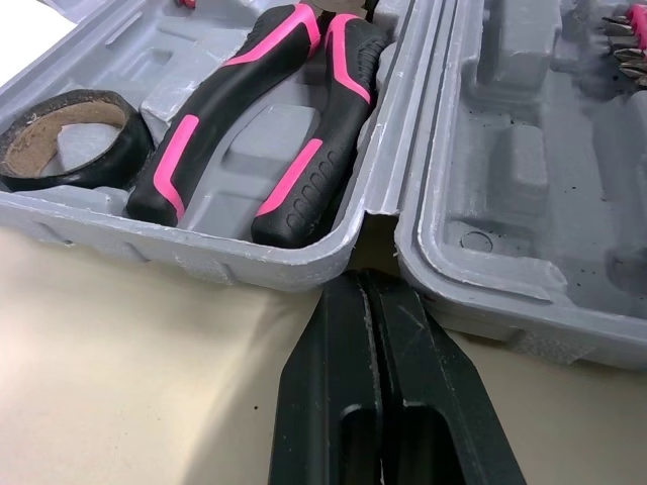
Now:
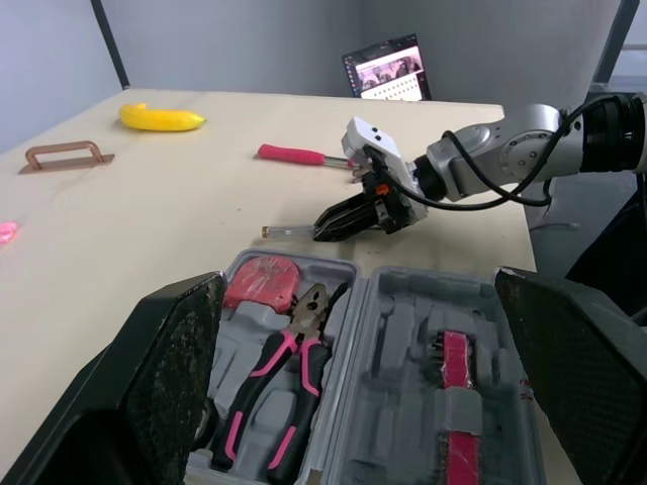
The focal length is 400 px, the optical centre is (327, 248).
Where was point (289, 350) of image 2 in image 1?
[305, 30]
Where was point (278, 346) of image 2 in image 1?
[282, 18]
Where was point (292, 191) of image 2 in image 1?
out of view
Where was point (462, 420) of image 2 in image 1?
out of view
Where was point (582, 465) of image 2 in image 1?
on the gripper
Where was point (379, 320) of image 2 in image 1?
[483, 5]
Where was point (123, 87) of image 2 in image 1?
out of view
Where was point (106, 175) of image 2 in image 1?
out of view
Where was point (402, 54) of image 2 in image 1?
out of view
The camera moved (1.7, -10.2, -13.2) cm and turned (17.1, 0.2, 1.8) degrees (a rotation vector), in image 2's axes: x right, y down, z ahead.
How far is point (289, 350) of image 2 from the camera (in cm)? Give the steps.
Same point in image 1: (305, 30)
Lens distortion: small
Corrected for the turn = (305, 30) rotated by (-17.1, -0.2, -1.8) degrees = (302, 167)
Parallax in y = 167 - 350 = -183 px
Pixels from centre = 167 - 248 = -81 px
Depth = (focal length * move down - pixels from centre * move ahead) / parallax = (400 * (-10.2) - (-81) * (-13.2)) / (-183) = (-4080 - 1069.2) / (-183) = -5149.2 / (-183) = 28.1 cm
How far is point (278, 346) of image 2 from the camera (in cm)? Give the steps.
Same point in image 1: (282, 18)
Lens distortion: small
Corrected for the turn = (282, 18) rotated by (-17.1, -0.2, -1.8) degrees = (281, 158)
Parallax in y = 158 - 346 = -188 px
Pixels from centre = 158 - 248 = -90 px
Depth = (focal length * move down - pixels from centre * move ahead) / parallax = (400 * (-10.2) - (-90) * (-13.2)) / (-188) = (-4080 - 1188) / (-188) = -5268 / (-188) = 28.0 cm
